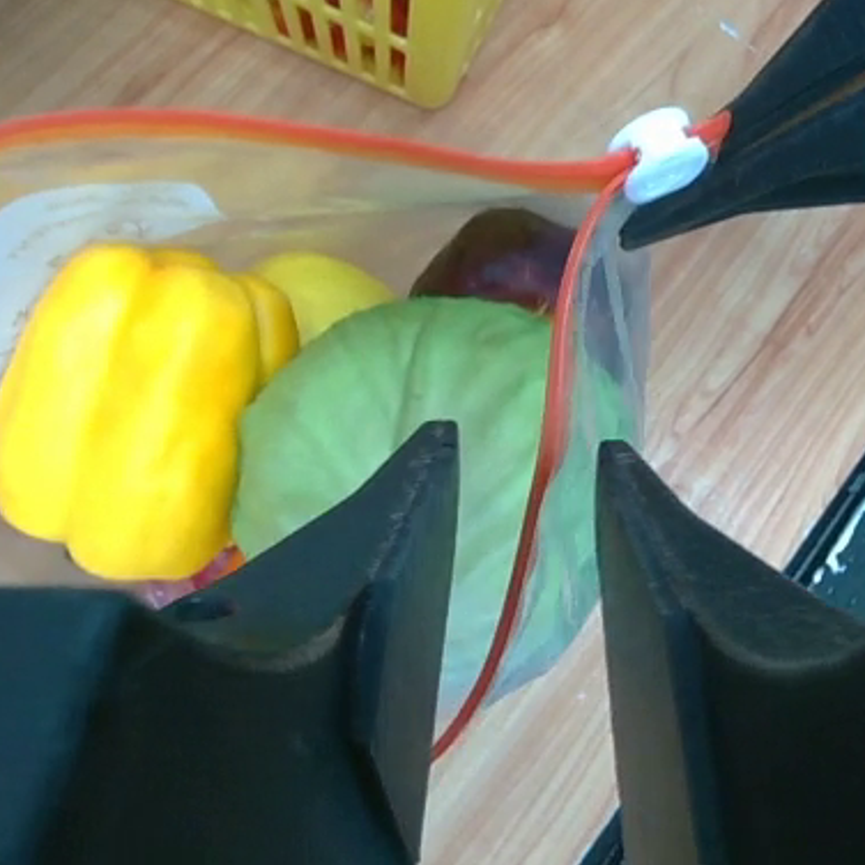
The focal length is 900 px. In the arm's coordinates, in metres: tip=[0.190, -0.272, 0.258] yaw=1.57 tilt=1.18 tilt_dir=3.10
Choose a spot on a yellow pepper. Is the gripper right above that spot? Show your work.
Yellow pepper: pixel (148, 348)
Going straight down, the gripper lands at: (466, 554)
Offset right in the picture ≈ -0.085 m
Offset up in the picture ≈ 0.034 m
Picture right, in the arm's axes = (cos(yaw), sin(yaw)) = (cos(1.57), sin(1.57)) = (0.001, 1.000)
Picture up, in the arm's axes = (-sin(yaw), cos(yaw)) = (-1.000, 0.001)
Move = offset right * picture right + offset up * picture up = -0.085 * (0.001, 1.000) + 0.034 * (-1.000, 0.001) = (-0.034, -0.085) m
Target = tip + move = (0.190, -0.272) + (-0.034, -0.085) = (0.156, -0.357) m
Distance to move = sqrt((-0.034)^2 + (-0.085)^2) = 0.092 m
Lined up (within 0.02 m)? 0.092 >= 0.02, so no
